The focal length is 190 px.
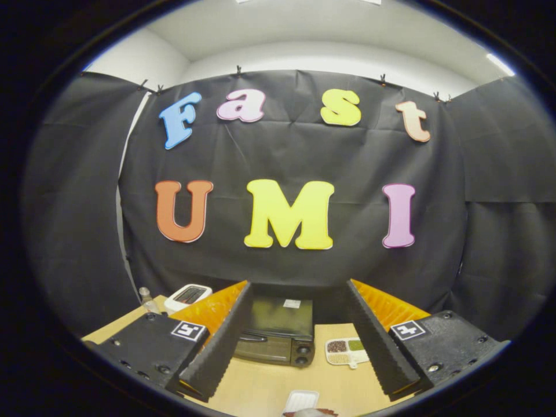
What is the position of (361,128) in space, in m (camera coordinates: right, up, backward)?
(0.362, 0.417, -0.707)

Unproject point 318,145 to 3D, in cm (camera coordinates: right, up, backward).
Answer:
(16.5, 31.1, -73.9)

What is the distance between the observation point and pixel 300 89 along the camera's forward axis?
0.734 m

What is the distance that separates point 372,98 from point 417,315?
102.3cm

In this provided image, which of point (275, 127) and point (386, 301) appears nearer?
point (386, 301)

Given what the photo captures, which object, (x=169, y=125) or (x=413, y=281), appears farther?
(x=169, y=125)

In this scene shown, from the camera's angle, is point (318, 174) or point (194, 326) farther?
point (318, 174)

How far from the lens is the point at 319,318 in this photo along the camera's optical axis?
670 millimetres

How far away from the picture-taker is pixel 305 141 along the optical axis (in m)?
0.747

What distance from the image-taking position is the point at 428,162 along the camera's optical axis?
0.624 metres

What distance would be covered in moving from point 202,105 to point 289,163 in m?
0.639

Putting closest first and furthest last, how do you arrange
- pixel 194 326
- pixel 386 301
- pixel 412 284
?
pixel 194 326, pixel 386 301, pixel 412 284

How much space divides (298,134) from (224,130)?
0.347 m

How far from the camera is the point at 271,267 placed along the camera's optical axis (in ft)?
2.359

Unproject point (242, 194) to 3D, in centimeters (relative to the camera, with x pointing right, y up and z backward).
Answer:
(-14.8, 6.4, -76.2)

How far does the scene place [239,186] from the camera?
2.511 feet

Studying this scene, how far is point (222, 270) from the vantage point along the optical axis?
73.5cm

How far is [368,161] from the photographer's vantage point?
27.57 inches

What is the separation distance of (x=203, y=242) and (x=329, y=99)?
95.0cm

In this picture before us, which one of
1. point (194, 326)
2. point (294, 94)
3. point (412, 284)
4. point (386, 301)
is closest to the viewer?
point (194, 326)

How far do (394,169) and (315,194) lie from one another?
1.243 feet

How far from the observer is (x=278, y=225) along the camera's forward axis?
2.416ft

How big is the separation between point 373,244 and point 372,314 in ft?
2.223
